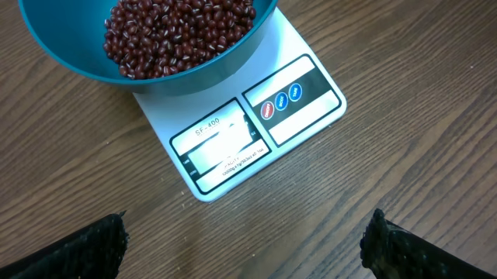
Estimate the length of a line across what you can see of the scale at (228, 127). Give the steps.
True span ≈ 15.2 cm
Edges: (167, 152), (317, 58)
Span in the image = √((317 − 167)² + (152 − 58)²) = 177 px
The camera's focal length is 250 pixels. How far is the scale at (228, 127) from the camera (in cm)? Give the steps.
Distance from the camera = focal length × true span ÷ span in the image = 250 × 15.2 ÷ 177 = 21.5 cm
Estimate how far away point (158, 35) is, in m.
0.189
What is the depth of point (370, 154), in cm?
21.9
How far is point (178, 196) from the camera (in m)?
0.221
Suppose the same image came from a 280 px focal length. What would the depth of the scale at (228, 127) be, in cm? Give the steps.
Distance from the camera = focal length × true span ÷ span in the image = 280 × 15.2 ÷ 177 = 24.0 cm
